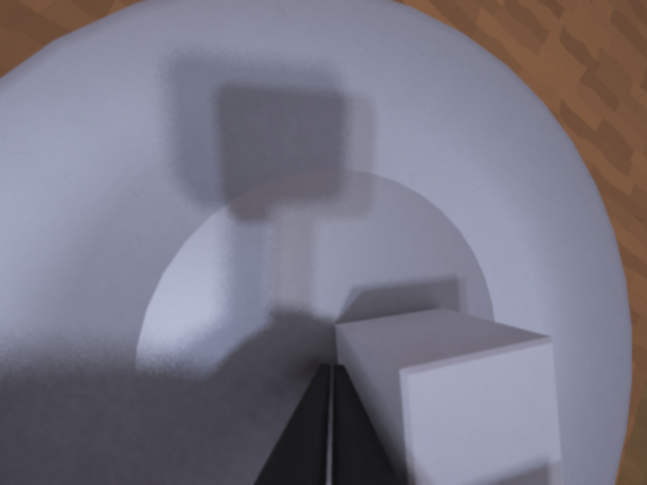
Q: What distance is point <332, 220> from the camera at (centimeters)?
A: 11.2 centimeters
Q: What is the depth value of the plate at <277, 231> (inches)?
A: 4.2 inches
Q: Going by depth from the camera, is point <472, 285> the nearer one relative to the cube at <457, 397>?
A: no
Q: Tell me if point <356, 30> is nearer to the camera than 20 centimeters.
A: yes
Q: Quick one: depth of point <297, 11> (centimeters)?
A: 9.2 centimeters
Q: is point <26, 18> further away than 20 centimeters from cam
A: no
